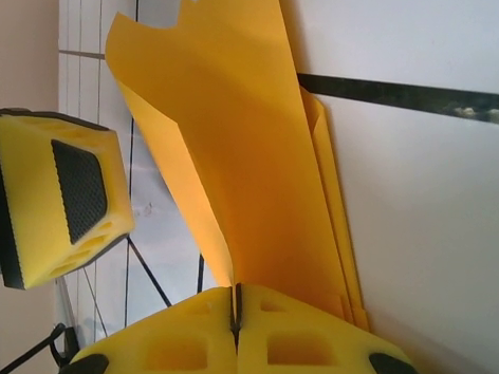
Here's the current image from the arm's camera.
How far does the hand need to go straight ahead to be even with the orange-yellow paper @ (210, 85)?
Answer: 4.8 centimeters
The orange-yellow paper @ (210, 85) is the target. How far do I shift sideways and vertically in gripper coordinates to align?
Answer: Left by 0.7 centimeters / up by 3.7 centimeters
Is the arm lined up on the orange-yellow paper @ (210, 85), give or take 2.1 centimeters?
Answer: No
